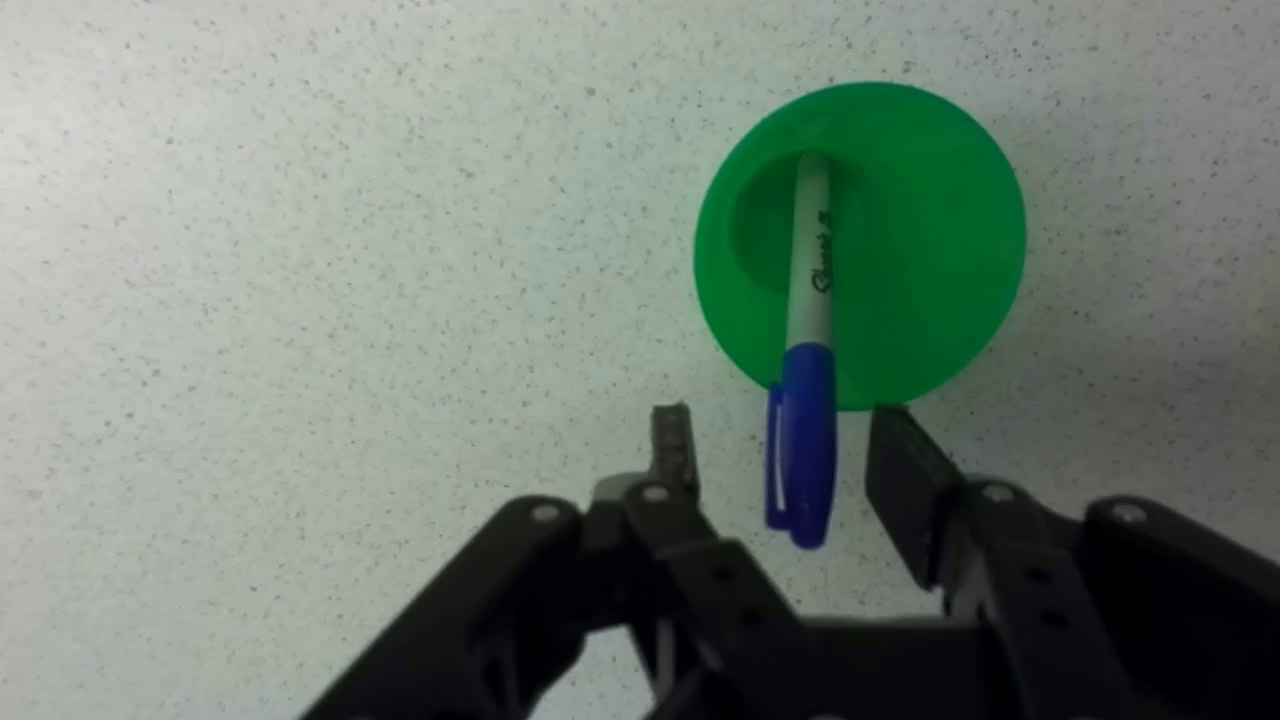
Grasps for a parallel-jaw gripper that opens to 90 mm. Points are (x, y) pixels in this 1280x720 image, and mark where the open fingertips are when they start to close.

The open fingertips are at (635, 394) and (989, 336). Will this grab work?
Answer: No

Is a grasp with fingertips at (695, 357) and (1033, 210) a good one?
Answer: Yes

